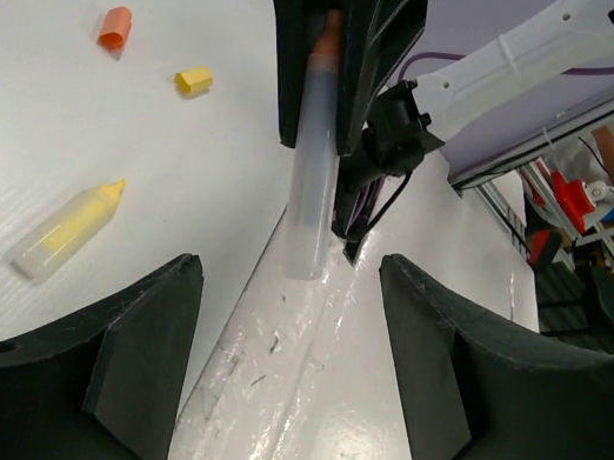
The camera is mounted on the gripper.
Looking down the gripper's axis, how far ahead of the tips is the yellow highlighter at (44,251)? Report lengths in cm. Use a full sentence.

Along the gripper's pointing direction, the yellow highlighter at (44,251) lies ahead of the fingertips by 8.8 centimeters.

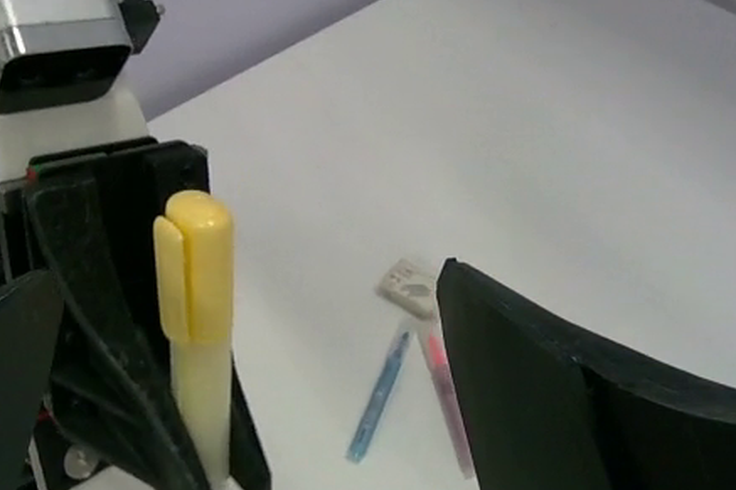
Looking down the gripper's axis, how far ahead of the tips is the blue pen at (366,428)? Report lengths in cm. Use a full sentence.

Along the gripper's pointing direction, the blue pen at (366,428) lies ahead of the fingertips by 9.6 centimeters.

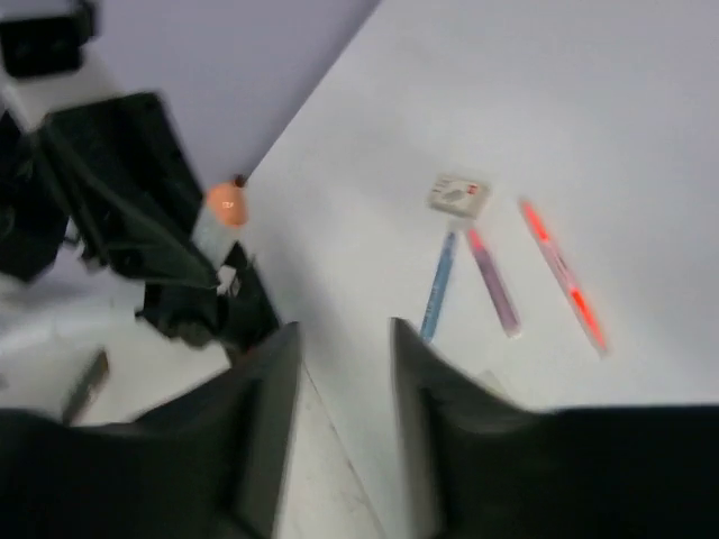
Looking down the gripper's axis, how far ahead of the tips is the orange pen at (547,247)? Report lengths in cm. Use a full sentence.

Along the gripper's pointing direction, the orange pen at (547,247) lies ahead of the fingertips by 16.2 centimeters.

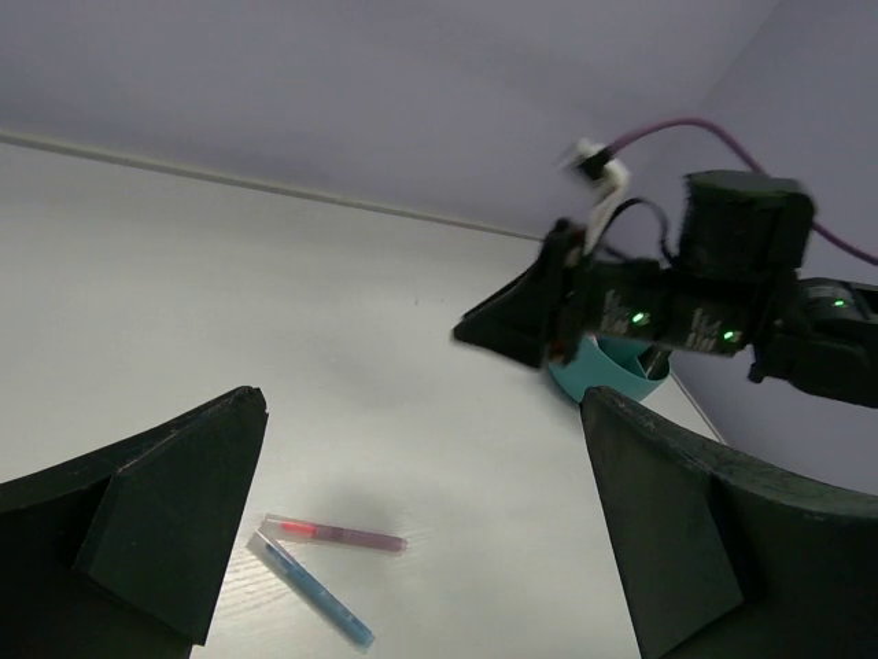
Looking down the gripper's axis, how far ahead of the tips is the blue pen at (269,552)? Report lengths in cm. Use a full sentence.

Along the gripper's pointing direction, the blue pen at (269,552) lies ahead of the fingertips by 4.6 centimeters.

